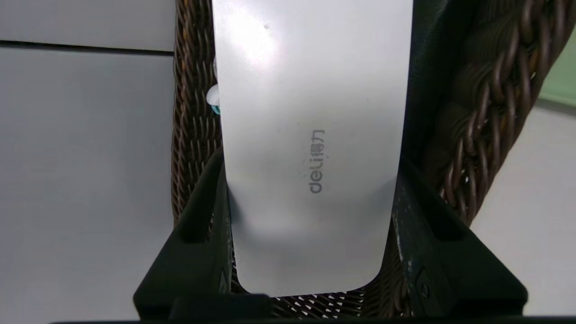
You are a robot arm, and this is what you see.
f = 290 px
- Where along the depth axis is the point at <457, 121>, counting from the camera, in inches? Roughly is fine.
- 5 inches.
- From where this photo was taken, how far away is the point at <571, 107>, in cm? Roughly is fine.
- 17 centimetres.
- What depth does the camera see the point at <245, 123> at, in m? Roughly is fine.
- 0.10 metres.
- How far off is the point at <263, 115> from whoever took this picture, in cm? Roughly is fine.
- 10 centimetres.
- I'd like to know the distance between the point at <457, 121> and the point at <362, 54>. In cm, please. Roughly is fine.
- 6 centimetres.
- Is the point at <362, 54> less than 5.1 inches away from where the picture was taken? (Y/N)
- Y.
